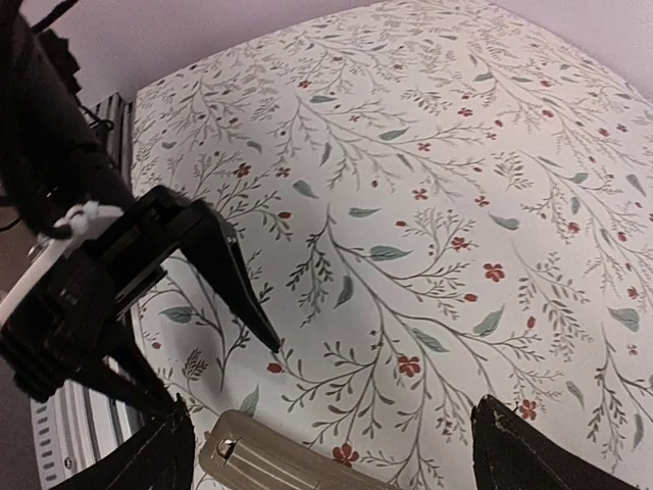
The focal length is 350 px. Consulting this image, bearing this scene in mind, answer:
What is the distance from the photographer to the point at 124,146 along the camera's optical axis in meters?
0.430

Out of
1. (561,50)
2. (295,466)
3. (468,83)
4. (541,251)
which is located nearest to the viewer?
(295,466)

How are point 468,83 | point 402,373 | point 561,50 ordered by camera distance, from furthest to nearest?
1. point 561,50
2. point 468,83
3. point 402,373

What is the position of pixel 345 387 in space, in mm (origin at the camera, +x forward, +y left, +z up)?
(215, -11, -95)

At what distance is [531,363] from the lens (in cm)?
19.9

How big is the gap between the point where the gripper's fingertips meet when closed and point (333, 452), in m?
0.127

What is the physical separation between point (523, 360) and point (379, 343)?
0.103 m

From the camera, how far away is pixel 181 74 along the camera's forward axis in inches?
20.64

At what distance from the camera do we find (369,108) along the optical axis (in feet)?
1.218

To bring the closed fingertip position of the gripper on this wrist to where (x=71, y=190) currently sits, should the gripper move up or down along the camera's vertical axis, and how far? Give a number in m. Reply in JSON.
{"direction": "up", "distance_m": 0.079}

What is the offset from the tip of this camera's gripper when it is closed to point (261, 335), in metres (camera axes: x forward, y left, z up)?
(0.080, 0.036, 0.004)

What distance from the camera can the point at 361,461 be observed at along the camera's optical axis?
18.6 cm

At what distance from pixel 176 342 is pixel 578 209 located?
36.2 cm

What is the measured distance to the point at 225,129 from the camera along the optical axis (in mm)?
394

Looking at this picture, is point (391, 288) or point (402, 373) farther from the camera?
point (391, 288)

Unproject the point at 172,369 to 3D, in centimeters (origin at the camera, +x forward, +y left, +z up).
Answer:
(23.8, 11.9, -9.7)

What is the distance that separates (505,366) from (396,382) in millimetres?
75

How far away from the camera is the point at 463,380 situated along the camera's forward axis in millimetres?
204

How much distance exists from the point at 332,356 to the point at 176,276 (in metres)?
0.155

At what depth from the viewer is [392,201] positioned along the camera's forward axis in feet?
0.959

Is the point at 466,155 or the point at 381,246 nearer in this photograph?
the point at 381,246

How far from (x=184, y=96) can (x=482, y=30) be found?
1.613 ft

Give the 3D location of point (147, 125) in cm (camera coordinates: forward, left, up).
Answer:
(44.2, 26.3, 17.1)

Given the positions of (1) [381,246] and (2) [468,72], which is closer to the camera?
(1) [381,246]

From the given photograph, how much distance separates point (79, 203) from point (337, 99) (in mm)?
321

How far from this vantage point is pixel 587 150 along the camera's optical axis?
11.52 inches

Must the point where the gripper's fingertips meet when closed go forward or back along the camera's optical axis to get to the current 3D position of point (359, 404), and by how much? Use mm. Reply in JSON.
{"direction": "forward", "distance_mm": 114}
